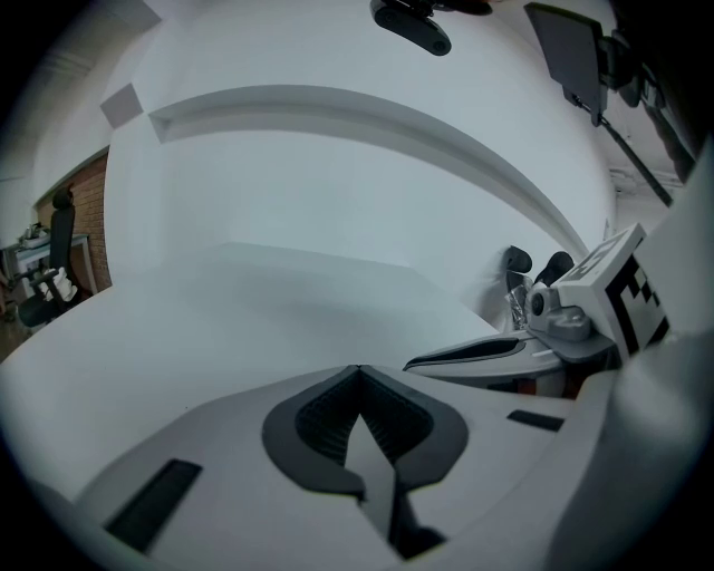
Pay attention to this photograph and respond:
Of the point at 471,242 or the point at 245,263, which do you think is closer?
the point at 245,263

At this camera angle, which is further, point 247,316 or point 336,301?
point 336,301

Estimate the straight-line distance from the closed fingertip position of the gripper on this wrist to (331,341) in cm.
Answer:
17.0

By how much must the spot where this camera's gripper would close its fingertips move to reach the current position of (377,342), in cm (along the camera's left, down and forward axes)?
(-2.7, 4.6, 17.5)

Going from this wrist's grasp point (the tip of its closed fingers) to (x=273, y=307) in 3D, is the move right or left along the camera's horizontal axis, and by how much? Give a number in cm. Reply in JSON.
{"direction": "left", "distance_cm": 17.9}

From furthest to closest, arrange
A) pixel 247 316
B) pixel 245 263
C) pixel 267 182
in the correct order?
pixel 267 182, pixel 245 263, pixel 247 316

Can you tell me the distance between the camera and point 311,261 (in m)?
0.665

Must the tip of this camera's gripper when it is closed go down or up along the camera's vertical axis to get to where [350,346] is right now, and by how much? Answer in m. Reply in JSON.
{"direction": "down", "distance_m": 0.045}

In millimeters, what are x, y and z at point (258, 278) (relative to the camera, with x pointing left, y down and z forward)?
(275, -21, 427)

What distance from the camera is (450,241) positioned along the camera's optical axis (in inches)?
35.14

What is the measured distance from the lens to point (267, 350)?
217 mm

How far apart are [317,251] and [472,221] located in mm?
913

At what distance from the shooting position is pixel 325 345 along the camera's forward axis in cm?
25.6

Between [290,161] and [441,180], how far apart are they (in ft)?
2.487

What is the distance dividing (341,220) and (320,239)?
0.140 meters

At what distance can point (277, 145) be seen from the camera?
0.607 metres

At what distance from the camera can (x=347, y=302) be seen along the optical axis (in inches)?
15.86

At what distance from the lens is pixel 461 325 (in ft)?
1.286

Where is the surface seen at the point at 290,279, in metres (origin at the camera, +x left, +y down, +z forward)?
(0.192, -0.019, 0.462)

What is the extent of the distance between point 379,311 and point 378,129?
2.754 ft

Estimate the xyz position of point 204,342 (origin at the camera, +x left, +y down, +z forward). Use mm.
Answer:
(226, 84, 191)

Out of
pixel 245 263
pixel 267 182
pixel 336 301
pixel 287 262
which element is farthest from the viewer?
pixel 267 182

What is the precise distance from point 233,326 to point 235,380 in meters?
0.114

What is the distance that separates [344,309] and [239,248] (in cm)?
62.5

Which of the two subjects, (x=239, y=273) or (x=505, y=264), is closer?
(x=239, y=273)

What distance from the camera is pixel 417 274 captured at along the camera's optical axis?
2.614 ft

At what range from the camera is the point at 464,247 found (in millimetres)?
916
